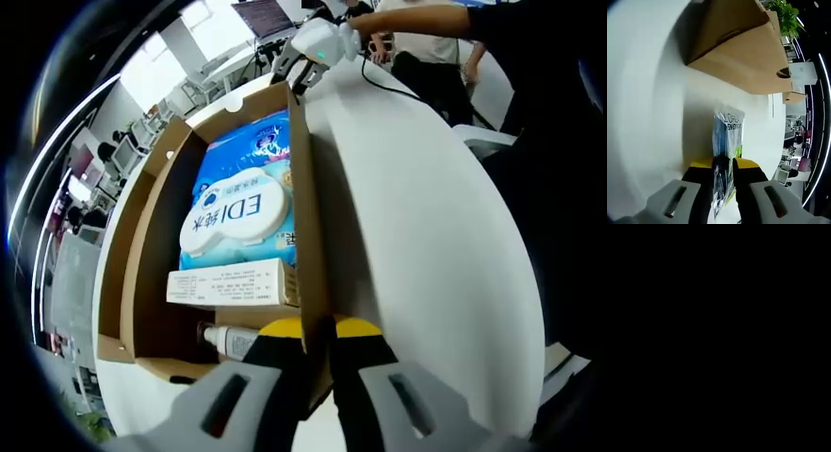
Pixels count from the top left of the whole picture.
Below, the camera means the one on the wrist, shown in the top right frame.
The 3D distance between the surface at (740, 164) and the box at (741, 51) comes to 10 cm.
The image puts the box at (741, 51) at a depth of 7 cm.
The segment joining the surface at (679, 45) and the surface at (688, 149) has a length of 13 cm.
